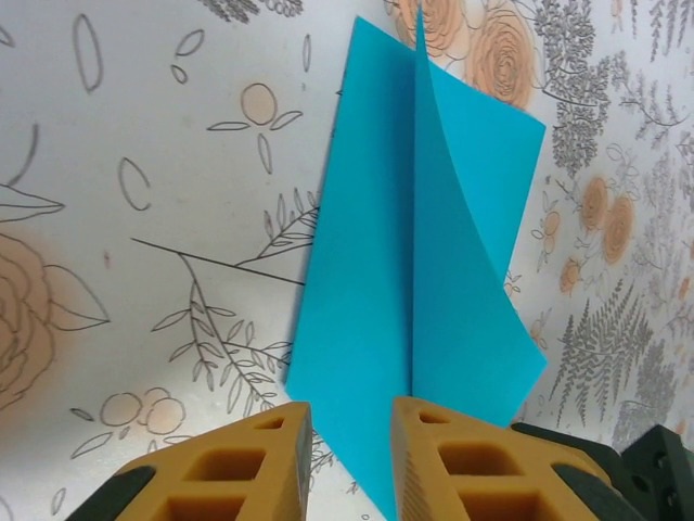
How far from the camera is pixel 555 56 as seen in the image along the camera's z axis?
0.171 meters

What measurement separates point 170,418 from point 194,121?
0.228 feet

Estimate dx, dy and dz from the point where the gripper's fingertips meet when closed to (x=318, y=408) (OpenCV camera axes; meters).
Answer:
(-0.009, 0.010, 0.036)

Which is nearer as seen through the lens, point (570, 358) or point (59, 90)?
point (59, 90)

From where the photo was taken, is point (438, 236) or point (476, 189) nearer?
point (438, 236)

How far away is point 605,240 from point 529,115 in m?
0.113

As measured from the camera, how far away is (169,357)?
3.90 inches

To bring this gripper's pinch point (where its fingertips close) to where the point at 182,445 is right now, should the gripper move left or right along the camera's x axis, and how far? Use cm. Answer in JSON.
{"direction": "left", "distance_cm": 2.9}

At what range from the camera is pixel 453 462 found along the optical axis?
2.75 inches

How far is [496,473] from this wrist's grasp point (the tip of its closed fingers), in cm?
3.3

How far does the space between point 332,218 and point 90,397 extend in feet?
0.233

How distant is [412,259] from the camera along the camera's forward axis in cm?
13.8

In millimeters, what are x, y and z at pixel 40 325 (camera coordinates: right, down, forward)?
(-59, 12, 82)

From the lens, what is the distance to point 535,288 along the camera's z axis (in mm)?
199

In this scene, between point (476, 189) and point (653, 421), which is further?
point (653, 421)

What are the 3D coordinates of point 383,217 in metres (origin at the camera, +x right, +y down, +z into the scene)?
(0.012, -0.013, 0.128)

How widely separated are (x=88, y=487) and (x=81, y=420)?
0.055 ft

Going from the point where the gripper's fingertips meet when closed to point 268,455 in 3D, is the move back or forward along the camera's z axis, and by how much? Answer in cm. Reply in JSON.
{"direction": "back", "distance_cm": 2.7}

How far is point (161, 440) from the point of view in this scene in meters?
0.102

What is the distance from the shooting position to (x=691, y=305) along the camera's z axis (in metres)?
0.382

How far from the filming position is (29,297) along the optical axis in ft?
0.263

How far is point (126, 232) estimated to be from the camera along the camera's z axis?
0.289 ft

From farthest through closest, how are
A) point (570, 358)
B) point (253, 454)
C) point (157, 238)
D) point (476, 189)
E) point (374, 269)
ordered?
point (570, 358), point (476, 189), point (374, 269), point (157, 238), point (253, 454)

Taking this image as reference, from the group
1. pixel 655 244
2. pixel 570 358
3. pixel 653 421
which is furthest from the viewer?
pixel 653 421

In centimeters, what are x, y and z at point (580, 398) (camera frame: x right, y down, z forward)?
(14.8, 8.6, 26.3)

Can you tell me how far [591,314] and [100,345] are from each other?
0.251 meters
